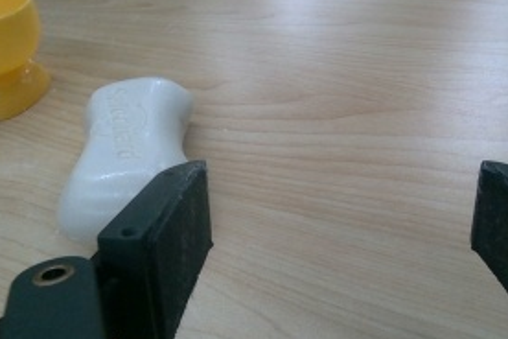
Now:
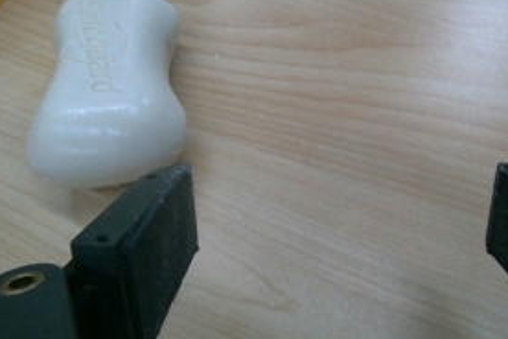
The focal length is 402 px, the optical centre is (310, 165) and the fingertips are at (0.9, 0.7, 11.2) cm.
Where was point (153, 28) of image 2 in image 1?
[170, 107]
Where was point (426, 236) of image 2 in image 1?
[422, 274]
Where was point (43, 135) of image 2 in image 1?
[72, 198]
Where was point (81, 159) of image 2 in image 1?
[106, 217]
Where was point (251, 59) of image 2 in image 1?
[255, 131]
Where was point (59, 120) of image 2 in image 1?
[87, 184]
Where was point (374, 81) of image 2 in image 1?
[366, 142]
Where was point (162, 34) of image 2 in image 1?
[177, 111]
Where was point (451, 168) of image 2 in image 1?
[442, 212]
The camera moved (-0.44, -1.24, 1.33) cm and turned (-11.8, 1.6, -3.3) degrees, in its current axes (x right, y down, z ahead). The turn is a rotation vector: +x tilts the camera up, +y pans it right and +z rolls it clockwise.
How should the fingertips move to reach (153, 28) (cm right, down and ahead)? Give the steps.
Same point in image 1: (170, 107)
Lens distortion: small
Corrected for the turn = (170, 107) rotated by (11.8, -1.6, 3.3) degrees = (155, 8)
Parallax in y = 8 - 28 = -20 px
Pixels from centre = 8 - 165 = -157 px
Depth = (focal length * move down - pixels from centre * move ahead) / parallax = (402 * (-1.24) - (-157) * 1.33) / (-20) = (-498.48 - (-208.81)) / (-20) = -289.67 / (-20) = 14.5 cm
Right of the camera = (x - centre x) * depth / focal length = (153 - 310) * 14.5 / 402 = -5.7 cm
Down from the camera = (y - centre y) * depth / focal length = (28 - 165) * 14.5 / 402 = -4.9 cm
From the fingertips = (right, down, depth) - fingertips = (-5.7, -4.9, 14.5) - (0.9, 0.7, 11.2) = (-6.6, -5.6, 3.3) cm
Between the fingers? no
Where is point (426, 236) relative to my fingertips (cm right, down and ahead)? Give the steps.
Same point in image 1: (422, 274)
Lens distortion: small
Corrected for the turn = (422, 274) rotated by (11.8, -1.6, 3.3) degrees = (402, 194)
Parallax in y = 194 - 236 = -42 px
Pixels from centre = 194 - 165 = 29 px
Depth = (focal length * move down - pixels from centre * move ahead) / parallax = (402 * (-1.24) - 29 * 1.33) / (-42) = (-498.48 - 38.57) / (-42) = -537.05 / (-42) = 12.8 cm
Right of the camera = (x - centre x) * depth / focal length = (426 - 310) * 12.8 / 402 = 3.7 cm
Down from the camera = (y - centre y) * depth / focal length = (236 - 165) * 12.8 / 402 = 2.3 cm
From the fingertips = (right, down, depth) - fingertips = (3.7, 2.3, 12.8) - (0.9, 0.7, 11.2) = (2.8, 1.6, 1.6) cm
Between the fingers? no
